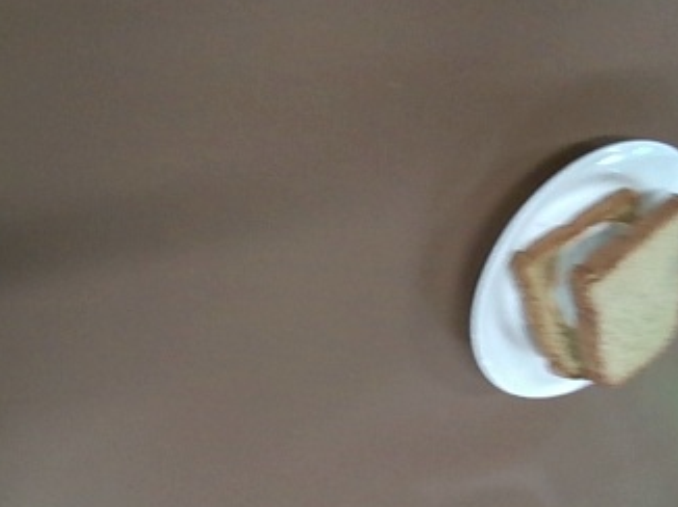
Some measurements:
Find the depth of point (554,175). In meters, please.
0.600 meters

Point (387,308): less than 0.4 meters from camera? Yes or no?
no

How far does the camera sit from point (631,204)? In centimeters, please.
61.0 centimeters

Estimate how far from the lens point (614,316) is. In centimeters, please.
59.4 centimeters

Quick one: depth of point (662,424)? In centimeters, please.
84.1 centimeters

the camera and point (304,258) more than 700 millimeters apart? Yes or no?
no

